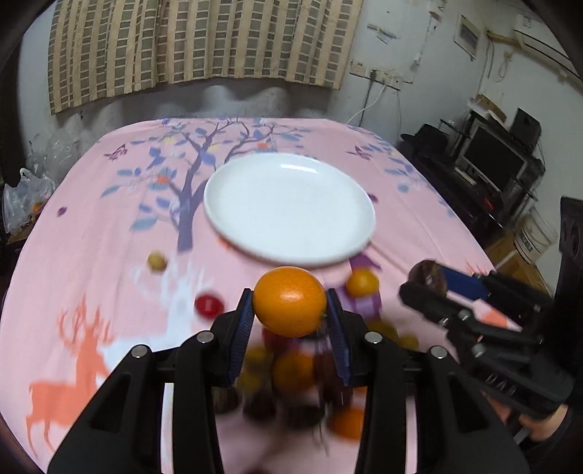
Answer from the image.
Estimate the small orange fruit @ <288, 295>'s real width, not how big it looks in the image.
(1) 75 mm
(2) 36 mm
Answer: (2) 36 mm
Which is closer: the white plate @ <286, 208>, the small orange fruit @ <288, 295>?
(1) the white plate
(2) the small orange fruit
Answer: (2) the small orange fruit
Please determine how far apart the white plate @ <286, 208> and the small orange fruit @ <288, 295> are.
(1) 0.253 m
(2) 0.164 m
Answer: (1) 0.253 m
